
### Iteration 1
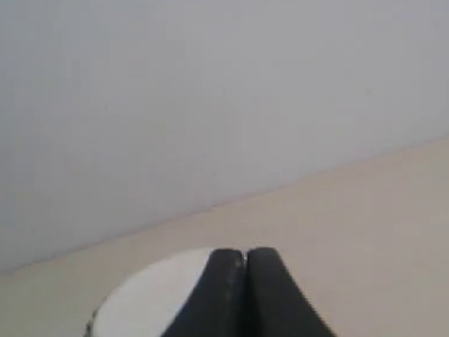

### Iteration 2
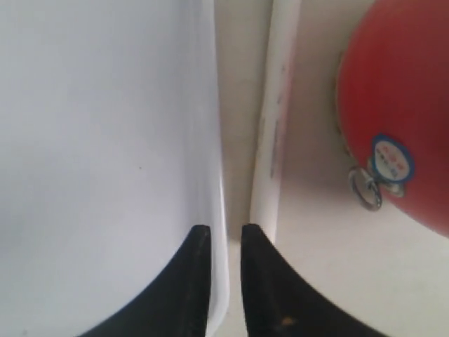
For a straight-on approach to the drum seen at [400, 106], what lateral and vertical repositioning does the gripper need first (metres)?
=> Right 0.058 m, up 0.048 m
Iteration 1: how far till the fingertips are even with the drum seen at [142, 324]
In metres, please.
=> ~0.185 m
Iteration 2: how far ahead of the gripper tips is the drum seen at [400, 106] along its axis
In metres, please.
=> ~0.014 m
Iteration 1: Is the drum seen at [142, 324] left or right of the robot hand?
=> Left
